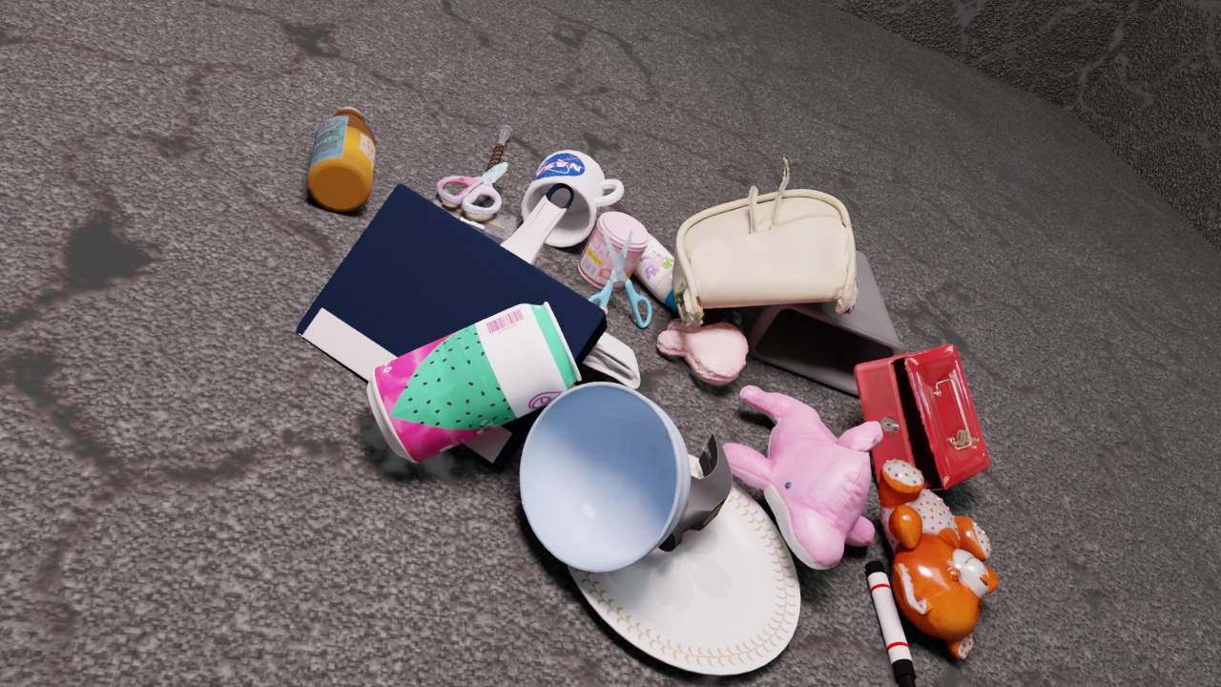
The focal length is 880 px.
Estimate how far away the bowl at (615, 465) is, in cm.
73.0
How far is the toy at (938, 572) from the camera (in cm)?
87.8
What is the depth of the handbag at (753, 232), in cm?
101.4
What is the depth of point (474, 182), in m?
1.034
